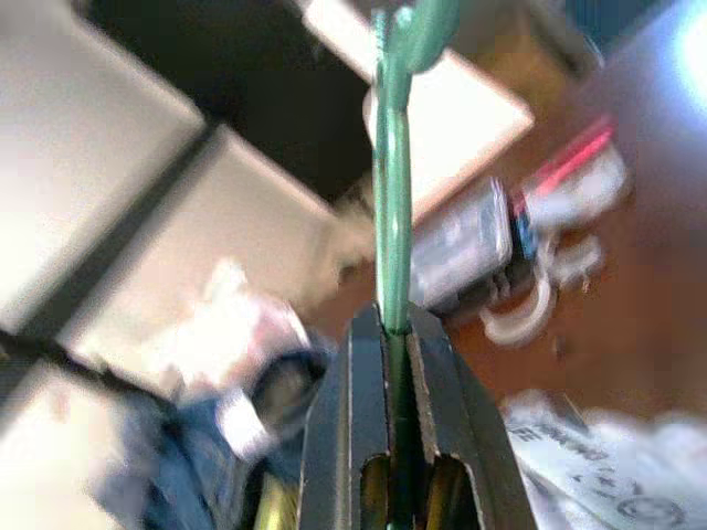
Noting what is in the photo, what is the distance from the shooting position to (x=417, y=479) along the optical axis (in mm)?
71

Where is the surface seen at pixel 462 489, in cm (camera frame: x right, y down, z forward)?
(1.6, 3.3, 6.5)

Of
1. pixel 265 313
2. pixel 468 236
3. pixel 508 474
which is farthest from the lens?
pixel 265 313

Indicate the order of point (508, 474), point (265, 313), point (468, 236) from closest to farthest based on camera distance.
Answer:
point (508, 474)
point (468, 236)
point (265, 313)

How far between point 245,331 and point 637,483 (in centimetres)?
47.8

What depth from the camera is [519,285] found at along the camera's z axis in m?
0.362

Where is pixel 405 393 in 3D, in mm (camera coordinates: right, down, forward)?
(10, 25, 83)

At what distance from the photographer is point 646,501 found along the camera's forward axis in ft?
0.612

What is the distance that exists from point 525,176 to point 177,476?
0.427 metres

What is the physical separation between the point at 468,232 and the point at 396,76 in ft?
1.048

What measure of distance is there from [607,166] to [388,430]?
14.59 inches

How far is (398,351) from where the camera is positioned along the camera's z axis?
0.087m

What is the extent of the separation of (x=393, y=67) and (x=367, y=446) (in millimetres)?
65

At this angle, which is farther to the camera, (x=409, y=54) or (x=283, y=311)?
(x=283, y=311)

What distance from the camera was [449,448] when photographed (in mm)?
66

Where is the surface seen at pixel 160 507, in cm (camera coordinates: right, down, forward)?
(-16.4, 21.3, 38.9)

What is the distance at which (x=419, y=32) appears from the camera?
7.4 cm

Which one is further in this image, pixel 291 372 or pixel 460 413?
pixel 291 372

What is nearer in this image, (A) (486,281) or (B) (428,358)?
(B) (428,358)

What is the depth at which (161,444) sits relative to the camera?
439mm

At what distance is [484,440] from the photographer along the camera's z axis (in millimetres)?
69

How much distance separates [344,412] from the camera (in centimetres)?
7.2

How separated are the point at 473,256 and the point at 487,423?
0.305 m
